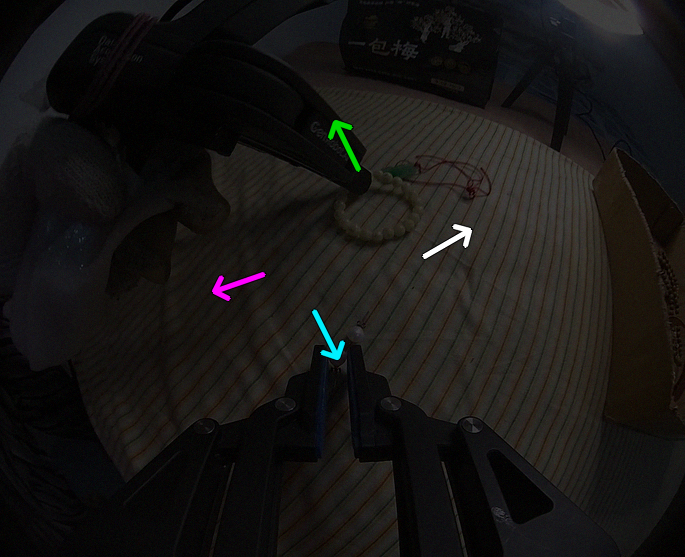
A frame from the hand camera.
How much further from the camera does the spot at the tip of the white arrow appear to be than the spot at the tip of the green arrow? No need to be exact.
Depth difference is 3 inches.
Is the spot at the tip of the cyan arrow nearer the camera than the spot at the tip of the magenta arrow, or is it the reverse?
The spot at the tip of the cyan arrow is the nearer one.
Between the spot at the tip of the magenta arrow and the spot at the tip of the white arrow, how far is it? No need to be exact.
They're about 7 inches apart.
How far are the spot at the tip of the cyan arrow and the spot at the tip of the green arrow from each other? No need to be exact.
About 4 inches, straight-line.
